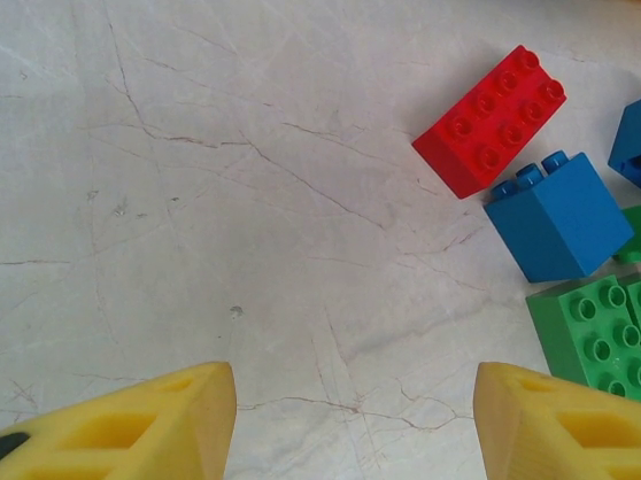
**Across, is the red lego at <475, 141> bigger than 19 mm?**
Yes

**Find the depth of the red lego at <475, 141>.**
174 mm

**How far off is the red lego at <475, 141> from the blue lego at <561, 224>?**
44 mm

